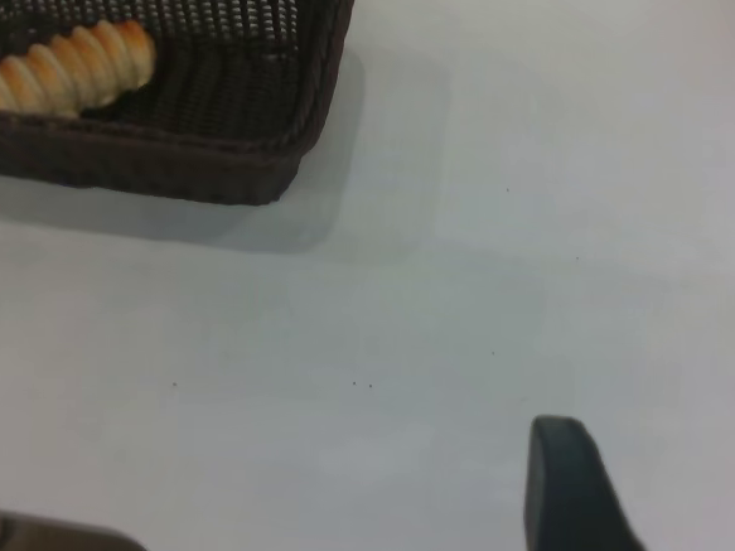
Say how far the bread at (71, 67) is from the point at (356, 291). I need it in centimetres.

roughly 23.1 centimetres

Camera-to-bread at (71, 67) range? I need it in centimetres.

roughly 49.6 centimetres

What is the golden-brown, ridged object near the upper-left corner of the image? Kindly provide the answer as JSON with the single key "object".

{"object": "bread roll"}

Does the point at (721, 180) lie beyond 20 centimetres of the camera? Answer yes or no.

yes

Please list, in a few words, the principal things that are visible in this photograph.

Dark woven basket, bread roll, white surface, dark gripper parts

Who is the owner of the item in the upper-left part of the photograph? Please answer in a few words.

Cannot be determined from the photograph.

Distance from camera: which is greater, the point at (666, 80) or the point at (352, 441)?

the point at (666, 80)

